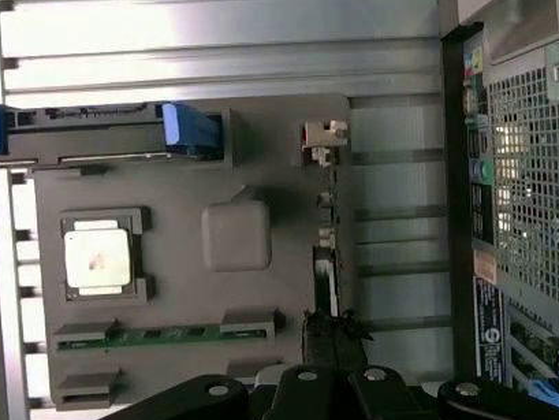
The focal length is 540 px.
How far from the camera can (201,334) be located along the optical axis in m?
0.367

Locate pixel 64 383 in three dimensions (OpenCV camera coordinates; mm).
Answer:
(-144, 116, 376)

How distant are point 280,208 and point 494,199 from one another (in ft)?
0.462

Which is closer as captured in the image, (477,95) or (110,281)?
(477,95)

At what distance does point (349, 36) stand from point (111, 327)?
25.8 centimetres

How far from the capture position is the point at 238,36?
37.1 cm

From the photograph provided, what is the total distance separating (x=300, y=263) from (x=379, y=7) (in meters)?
0.188

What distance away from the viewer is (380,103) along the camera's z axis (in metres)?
0.374

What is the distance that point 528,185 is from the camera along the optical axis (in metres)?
0.275

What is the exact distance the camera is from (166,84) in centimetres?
37.6

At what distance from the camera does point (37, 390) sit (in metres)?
0.399

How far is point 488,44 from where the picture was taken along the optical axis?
12.27 inches

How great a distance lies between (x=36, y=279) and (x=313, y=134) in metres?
0.248

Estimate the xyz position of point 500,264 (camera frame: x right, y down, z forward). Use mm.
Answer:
(133, 33, 319)

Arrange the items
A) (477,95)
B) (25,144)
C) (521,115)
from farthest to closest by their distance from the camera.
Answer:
(477,95) → (521,115) → (25,144)

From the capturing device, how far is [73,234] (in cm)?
36.4

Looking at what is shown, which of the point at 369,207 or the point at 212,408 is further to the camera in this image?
the point at 369,207

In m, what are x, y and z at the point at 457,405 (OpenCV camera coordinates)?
(0.033, 0.036, 0.100)

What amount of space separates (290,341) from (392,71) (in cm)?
20.3

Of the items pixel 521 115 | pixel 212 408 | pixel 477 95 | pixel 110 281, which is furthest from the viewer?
pixel 110 281

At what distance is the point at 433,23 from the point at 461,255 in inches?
6.41

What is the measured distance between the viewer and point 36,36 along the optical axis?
14.76 inches

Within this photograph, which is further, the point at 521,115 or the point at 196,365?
the point at 196,365
